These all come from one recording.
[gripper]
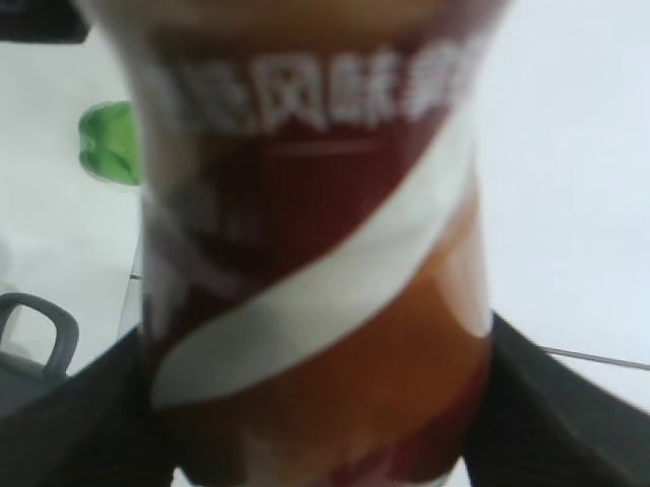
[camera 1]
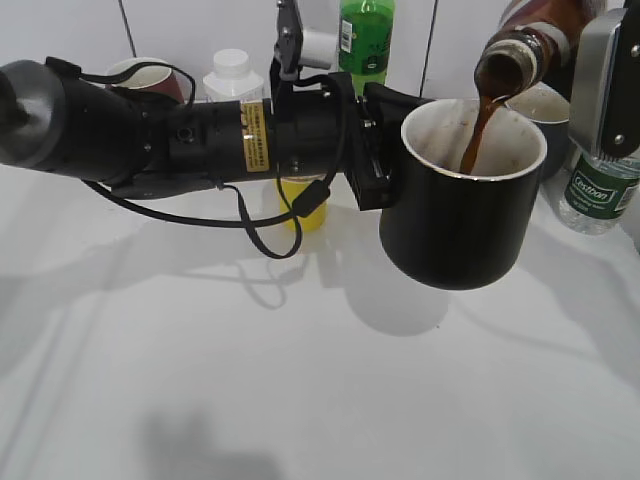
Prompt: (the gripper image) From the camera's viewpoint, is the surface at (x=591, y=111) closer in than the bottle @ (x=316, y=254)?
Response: Nope

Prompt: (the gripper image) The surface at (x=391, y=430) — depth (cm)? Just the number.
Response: 7.2

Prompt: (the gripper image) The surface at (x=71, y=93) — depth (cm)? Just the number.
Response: 32.2

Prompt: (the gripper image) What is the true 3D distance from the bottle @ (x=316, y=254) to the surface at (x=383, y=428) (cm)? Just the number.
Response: 2.7

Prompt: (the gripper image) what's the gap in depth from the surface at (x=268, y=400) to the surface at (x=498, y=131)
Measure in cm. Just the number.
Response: 34.7

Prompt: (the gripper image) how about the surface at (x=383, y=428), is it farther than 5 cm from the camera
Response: Yep

